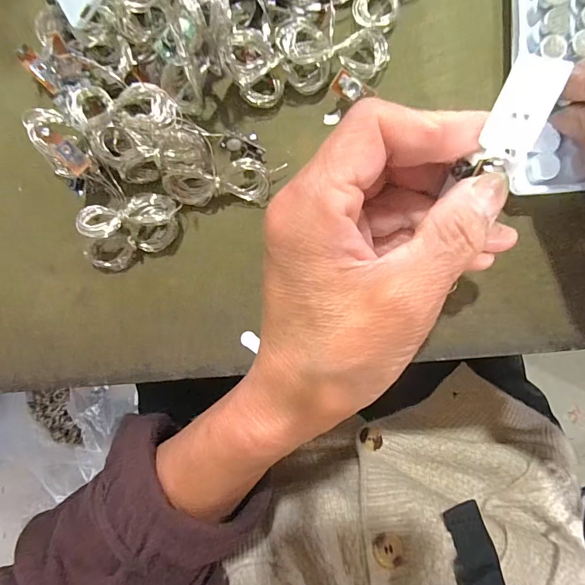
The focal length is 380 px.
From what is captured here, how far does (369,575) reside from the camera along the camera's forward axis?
0.254 meters

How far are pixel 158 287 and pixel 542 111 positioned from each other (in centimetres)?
18.0

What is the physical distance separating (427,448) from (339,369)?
0.784 feet

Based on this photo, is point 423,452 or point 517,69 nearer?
point 517,69

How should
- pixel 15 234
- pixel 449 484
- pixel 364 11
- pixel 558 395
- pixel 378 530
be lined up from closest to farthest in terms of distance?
pixel 364 11 < pixel 15 234 < pixel 378 530 < pixel 449 484 < pixel 558 395

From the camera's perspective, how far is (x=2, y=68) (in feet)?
0.638

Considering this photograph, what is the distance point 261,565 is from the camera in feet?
0.875

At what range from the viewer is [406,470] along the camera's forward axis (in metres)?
0.325

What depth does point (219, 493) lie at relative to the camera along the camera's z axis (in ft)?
0.565

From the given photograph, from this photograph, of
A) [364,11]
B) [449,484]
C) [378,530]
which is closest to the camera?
[364,11]

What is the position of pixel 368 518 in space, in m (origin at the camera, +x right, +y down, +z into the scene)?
(0.053, 0.158, 0.271)

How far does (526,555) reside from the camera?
0.900 ft

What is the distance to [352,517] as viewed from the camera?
10.75 inches

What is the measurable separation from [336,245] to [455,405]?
0.914ft

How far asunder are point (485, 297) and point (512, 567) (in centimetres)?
20.6

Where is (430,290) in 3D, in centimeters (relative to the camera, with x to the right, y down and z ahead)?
(4.4, -0.1, 12.4)

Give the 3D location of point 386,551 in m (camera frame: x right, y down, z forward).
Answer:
(0.063, 0.174, 0.260)

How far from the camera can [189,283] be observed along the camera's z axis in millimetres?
201

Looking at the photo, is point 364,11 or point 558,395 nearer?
point 364,11

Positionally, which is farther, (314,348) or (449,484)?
(449,484)

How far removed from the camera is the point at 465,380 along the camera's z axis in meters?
0.348

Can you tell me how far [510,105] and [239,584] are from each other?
1.046 ft

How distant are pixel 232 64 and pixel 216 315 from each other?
121 mm
